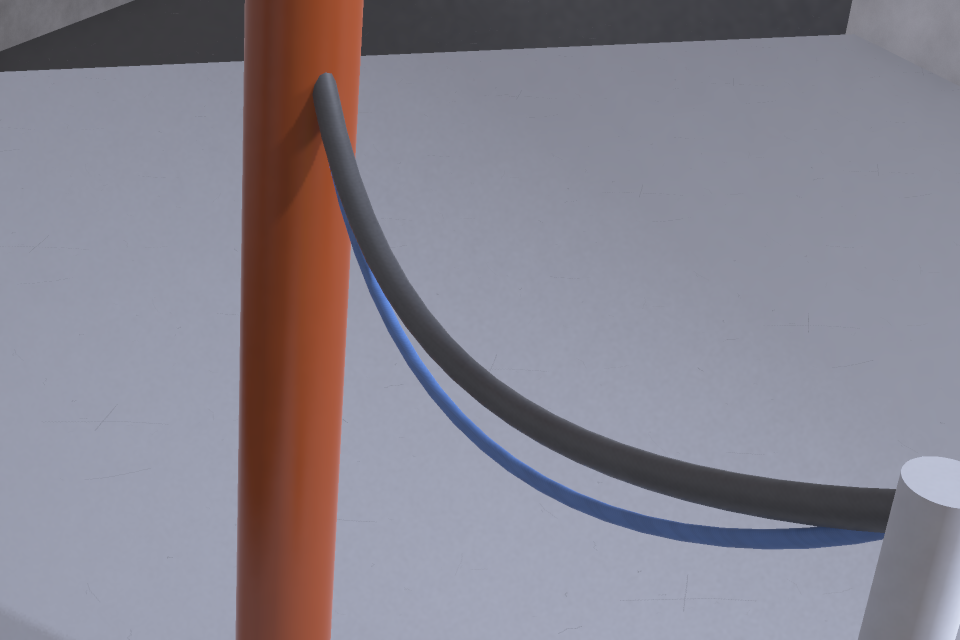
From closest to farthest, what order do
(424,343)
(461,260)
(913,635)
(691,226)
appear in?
(913,635), (424,343), (461,260), (691,226)

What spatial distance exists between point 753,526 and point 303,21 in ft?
1.157

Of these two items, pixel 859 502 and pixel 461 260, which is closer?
pixel 859 502

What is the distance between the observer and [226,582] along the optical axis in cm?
55.8

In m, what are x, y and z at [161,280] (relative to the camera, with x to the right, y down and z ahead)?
(-0.166, -0.021, 0.777)

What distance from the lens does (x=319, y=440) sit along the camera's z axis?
1.317ft

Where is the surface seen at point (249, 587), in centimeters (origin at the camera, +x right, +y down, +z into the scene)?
(-6.6, 7.6, 42.4)

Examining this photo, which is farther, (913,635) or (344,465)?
(344,465)

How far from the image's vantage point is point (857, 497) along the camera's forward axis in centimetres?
21.0

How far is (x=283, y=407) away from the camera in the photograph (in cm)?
39.3

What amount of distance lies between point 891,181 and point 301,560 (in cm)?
69.0

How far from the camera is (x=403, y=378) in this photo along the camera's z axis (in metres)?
0.707

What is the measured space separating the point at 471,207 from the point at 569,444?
2.070 ft

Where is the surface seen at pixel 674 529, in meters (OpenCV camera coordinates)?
(0.033, 0.036, 0.253)

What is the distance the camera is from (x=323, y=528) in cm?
41.7

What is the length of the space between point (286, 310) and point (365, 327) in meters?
0.370

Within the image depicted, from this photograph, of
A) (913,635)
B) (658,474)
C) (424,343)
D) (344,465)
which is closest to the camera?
(913,635)

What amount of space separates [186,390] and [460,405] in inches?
4.95

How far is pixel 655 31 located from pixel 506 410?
3495 mm

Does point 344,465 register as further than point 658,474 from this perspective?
Yes

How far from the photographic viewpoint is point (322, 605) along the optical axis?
43.1 centimetres

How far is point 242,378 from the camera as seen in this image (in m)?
0.398

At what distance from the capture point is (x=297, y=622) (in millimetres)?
427
